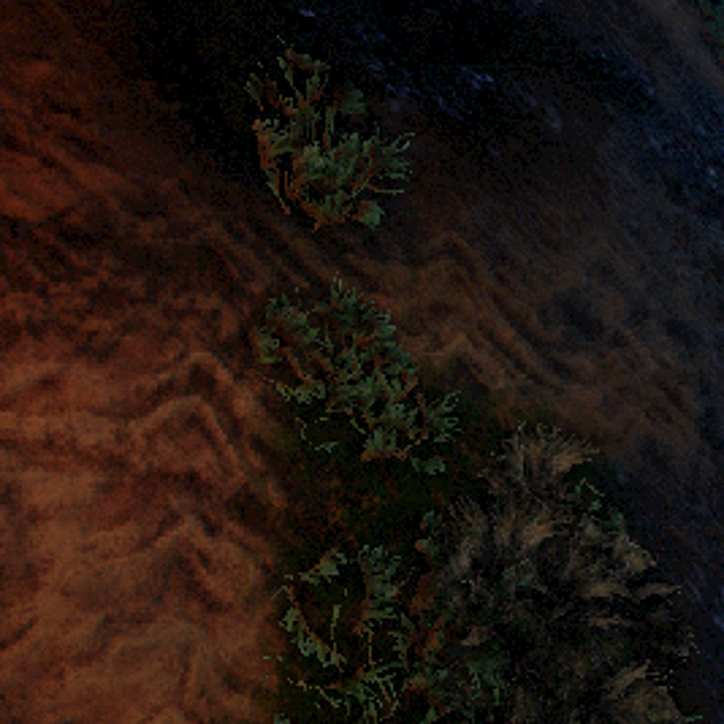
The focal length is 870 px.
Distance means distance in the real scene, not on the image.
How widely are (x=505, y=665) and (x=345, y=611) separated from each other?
0.64 meters

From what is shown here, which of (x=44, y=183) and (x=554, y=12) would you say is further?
(x=554, y=12)

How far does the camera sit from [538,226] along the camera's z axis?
219 inches

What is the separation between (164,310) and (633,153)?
481cm

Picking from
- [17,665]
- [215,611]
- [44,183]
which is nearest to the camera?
[17,665]

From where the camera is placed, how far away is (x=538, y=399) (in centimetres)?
464

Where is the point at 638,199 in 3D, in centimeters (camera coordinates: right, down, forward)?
(206, -116, 668)

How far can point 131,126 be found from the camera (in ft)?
12.6

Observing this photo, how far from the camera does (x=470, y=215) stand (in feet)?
16.9

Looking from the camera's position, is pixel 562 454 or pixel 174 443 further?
pixel 562 454

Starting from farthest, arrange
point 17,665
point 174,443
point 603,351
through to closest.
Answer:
point 603,351 > point 174,443 > point 17,665

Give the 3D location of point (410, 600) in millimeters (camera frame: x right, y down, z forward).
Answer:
(201, 989, 3450)

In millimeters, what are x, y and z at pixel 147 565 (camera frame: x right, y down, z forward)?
(-721, 698, 2853)

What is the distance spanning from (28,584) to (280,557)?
36.6 inches

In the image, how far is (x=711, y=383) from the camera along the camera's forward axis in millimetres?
6071

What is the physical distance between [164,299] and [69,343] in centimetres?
47

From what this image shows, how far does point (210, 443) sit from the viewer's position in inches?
128

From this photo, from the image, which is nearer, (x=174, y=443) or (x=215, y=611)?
(x=215, y=611)

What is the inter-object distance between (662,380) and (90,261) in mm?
3764

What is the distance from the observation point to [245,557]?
3086 millimetres

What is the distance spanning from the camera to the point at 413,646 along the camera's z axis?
10.9ft

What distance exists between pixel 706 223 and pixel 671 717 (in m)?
4.84

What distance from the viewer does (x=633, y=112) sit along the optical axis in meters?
7.39
